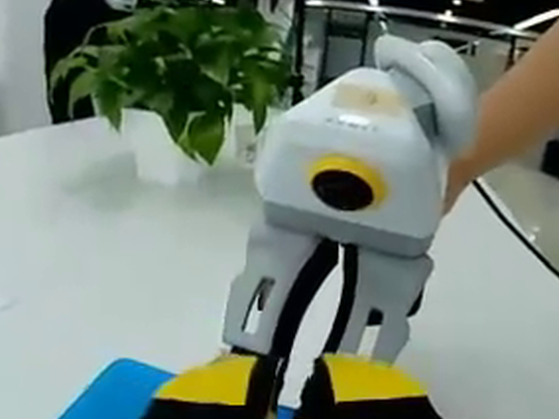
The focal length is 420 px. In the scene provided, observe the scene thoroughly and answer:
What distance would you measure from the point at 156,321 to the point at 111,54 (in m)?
0.43

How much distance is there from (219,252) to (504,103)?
0.35 m

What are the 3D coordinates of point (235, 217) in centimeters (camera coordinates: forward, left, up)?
(58.1, 6.2, -1.1)

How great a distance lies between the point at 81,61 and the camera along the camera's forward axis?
56.9cm

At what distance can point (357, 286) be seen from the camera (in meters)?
0.17

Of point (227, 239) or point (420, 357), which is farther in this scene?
point (227, 239)

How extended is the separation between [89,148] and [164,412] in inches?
35.52

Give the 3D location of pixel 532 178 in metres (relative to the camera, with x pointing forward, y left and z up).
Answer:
(4.584, -3.216, 0.335)

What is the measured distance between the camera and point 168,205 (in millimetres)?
600

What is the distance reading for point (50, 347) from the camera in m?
0.28

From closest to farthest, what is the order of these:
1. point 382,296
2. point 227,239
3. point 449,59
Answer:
point 449,59, point 382,296, point 227,239

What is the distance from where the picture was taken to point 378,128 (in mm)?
133

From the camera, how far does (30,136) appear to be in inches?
36.08

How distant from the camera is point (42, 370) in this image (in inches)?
10.04

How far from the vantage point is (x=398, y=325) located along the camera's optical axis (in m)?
0.16

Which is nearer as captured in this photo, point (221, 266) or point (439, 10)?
point (221, 266)

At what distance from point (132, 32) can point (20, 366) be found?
534mm

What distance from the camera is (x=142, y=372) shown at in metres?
0.22

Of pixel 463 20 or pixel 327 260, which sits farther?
pixel 463 20

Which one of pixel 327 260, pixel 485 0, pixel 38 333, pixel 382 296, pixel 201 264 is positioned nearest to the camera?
pixel 382 296

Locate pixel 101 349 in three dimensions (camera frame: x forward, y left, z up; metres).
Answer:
(0.294, 0.139, -0.113)

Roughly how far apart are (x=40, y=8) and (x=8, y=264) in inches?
117.07

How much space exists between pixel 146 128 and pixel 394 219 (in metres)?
0.59
